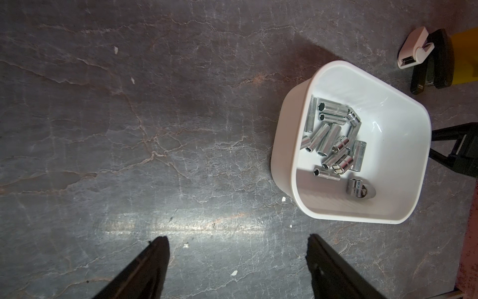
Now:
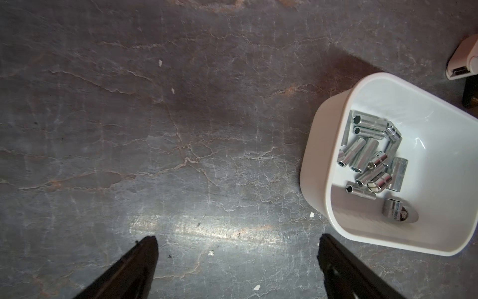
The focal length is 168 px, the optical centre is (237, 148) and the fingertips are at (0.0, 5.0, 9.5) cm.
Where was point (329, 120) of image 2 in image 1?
[294, 108]
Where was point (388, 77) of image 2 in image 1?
[344, 65]
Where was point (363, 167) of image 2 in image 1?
[328, 151]
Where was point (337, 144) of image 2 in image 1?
[300, 131]
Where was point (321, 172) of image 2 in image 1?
[287, 159]
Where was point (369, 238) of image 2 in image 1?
[336, 216]
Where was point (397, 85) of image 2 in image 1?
[354, 73]
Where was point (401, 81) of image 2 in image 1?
[356, 68]
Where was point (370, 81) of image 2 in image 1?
[328, 69]
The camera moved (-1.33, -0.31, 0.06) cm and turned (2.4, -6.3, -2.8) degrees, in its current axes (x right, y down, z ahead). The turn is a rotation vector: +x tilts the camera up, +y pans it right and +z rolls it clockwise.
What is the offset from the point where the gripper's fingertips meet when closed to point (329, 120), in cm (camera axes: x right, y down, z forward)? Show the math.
Match in image 1: (294, 108)
Lens distortion: small
Corrected for the turn = (294, 108) rotated by (-2.4, 6.3, 2.8) degrees = (317, 117)
Shift in x = 317 - 329 = -12 px
Pixels from centre = 317 - 237 = 80 px
Depth = (focal length × move right - pixels from centre × move ahead) / shift = (168 × (-1.33) - 80 × 0.06) / (-12) = (-223.44 - 4.8) / (-12) = -228.24 / (-12) = 19.0 cm
Right of the camera ≈ 10.5 cm
Down from the camera ≈ -2.9 cm
Offset = (right, down, depth) - fingertips = (10.5, -2.9, 19.0) - (0.0, 5.0, 9.5) = (10.5, -7.9, 9.5) cm
Between the fingers? no
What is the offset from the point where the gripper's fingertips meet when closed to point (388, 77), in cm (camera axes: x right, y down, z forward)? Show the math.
Match in image 1: (344, 65)
Lens distortion: small
Corrected for the turn = (344, 65) rotated by (-2.4, 6.3, 2.8) degrees = (374, 73)
Shift in x = 374 - 388 = -14 px
Pixels from centre = 374 - 237 = 137 px
Depth = (focal length × move right - pixels from centre × move ahead) / shift = (168 × (-1.33) - 137 × 0.06) / (-14) = (-223.44 - 8.22) / (-14) = -231.66 / (-14) = 16.5 cm
Right of the camera ≈ 14.9 cm
Down from the camera ≈ -6.6 cm
Offset = (right, down, depth) - fingertips = (14.9, -6.6, 16.5) - (0.0, 5.0, 9.5) = (14.9, -11.6, 7.0) cm
Between the fingers? no
